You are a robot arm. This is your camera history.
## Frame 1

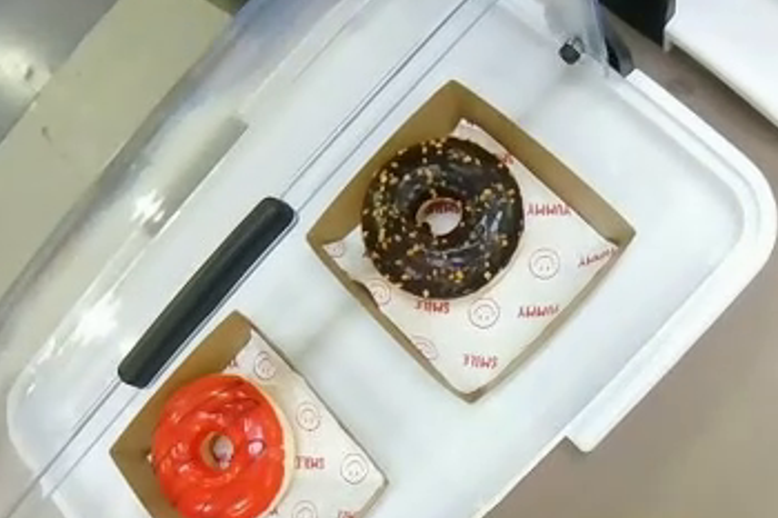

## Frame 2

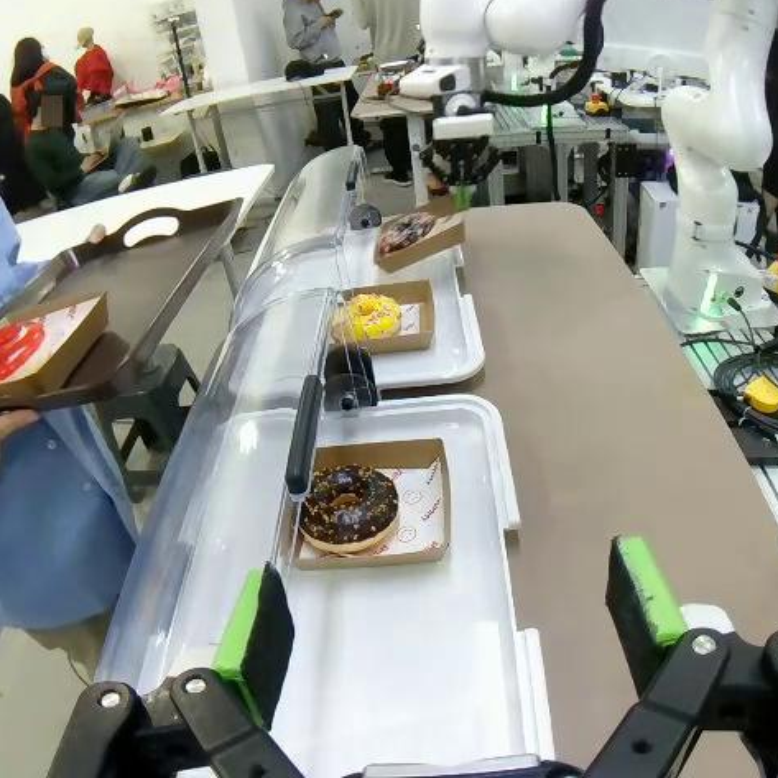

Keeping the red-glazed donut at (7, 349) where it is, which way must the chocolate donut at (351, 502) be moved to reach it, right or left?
left
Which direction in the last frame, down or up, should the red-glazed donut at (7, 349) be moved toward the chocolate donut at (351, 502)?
down
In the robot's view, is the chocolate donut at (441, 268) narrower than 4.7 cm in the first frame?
no
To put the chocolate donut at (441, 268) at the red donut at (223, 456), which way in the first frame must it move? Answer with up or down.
down
